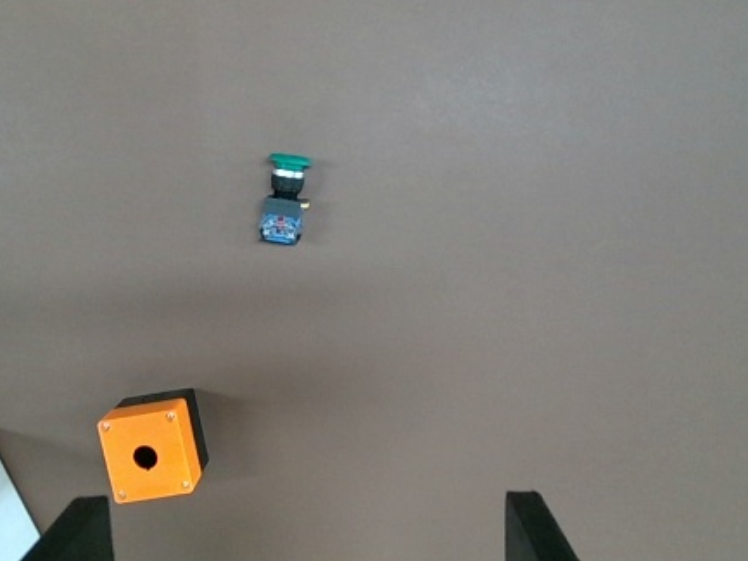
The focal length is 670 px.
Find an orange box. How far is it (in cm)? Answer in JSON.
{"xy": [151, 435], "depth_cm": 58.5}
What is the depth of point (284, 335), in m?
0.63
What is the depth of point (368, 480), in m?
0.65
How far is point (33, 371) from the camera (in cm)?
64.3
